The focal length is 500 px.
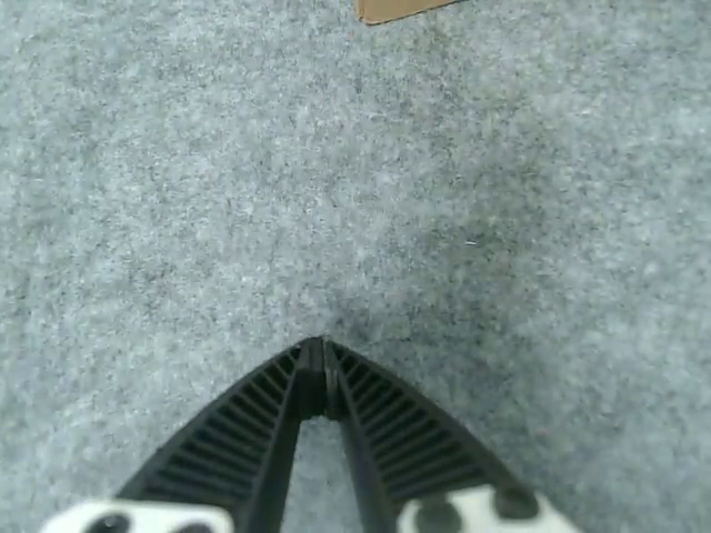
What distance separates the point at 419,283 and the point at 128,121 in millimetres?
120

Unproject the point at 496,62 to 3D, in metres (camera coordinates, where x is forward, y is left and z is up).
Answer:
(0.189, -0.053, 0.077)

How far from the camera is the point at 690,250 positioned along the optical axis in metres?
0.17

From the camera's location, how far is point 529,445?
0.15m

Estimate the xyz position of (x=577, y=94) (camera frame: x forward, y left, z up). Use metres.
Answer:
(0.184, -0.082, 0.063)

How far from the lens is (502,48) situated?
0.626 feet

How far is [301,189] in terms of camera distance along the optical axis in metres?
0.17

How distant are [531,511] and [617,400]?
0.10 metres

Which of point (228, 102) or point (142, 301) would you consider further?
point (228, 102)

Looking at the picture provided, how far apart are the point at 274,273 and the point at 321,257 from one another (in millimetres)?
16

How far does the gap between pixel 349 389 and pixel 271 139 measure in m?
0.10

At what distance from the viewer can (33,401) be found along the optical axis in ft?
0.51

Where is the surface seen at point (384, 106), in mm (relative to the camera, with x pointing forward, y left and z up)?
(184, -11, 59)

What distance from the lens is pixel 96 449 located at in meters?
0.15

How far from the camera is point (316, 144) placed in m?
0.18

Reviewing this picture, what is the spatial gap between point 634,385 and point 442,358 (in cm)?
5.9

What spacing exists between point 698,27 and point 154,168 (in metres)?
0.21

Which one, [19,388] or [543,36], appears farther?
[543,36]

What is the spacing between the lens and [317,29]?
0.637 feet

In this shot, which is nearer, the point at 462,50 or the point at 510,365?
the point at 510,365

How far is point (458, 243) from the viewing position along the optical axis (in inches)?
6.63
